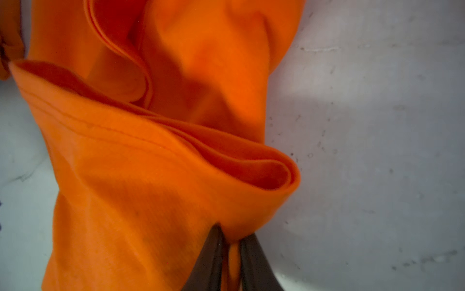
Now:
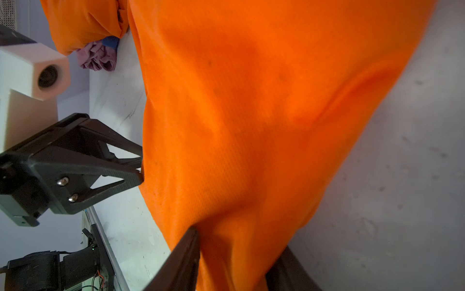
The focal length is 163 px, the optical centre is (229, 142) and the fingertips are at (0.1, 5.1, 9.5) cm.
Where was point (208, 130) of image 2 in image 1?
[141, 265]
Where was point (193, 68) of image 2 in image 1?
[120, 215]
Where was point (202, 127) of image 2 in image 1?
[134, 259]
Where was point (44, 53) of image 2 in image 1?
out of view
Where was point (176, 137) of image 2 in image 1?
[105, 260]
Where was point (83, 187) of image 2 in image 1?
out of view
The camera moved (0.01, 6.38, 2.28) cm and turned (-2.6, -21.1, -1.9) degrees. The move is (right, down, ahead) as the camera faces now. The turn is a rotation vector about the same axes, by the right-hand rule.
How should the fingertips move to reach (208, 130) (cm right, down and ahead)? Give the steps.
In image 1: (141, 265)
Lens distortion: small, but non-square pixels can throw off triangulation
Depth ≈ 7.9 cm
Right of the camera = (x − centre x) × depth ÷ focal length = (208 − 229) × 7.9 ÷ 163 = -1.0 cm
Down from the camera = (y − centre y) × depth ÷ focal length = (130 − 142) × 7.9 ÷ 163 = -0.6 cm
From the fingertips = (right, down, depth) − fingertips = (-1.0, -0.6, 7.9) − (0.1, 5.1, 9.5) = (-1.1, -5.7, -1.6) cm
Between the fingers? no
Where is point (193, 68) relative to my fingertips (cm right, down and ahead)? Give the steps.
In image 1: (120, 215)
Lens distortion: small, but non-square pixels can throw off triangulation
Depth ≈ 7.8 cm
Right of the camera ≈ -1.7 cm
Down from the camera ≈ -3.3 cm
From the fingertips = (right, down, depth) − fingertips = (-1.7, -3.3, 7.8) − (0.1, 5.1, 9.5) = (-1.8, -8.4, -1.7) cm
Between the fingers? no
